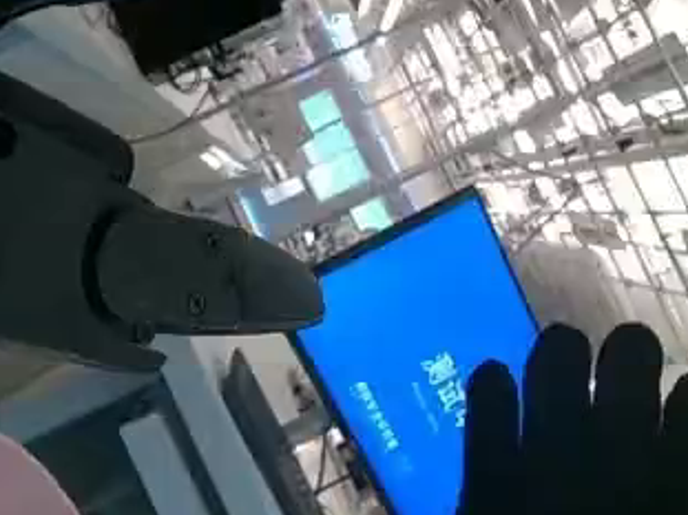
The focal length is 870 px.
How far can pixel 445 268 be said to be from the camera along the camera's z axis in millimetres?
1226

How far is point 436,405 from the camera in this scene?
1.257 meters

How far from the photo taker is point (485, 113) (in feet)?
19.700

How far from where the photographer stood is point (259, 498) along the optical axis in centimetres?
109.0

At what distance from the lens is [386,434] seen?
4.096 feet

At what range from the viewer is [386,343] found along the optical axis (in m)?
1.227

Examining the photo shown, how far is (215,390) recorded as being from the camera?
1107 mm

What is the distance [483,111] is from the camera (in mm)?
6003

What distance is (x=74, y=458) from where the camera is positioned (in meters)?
1.159
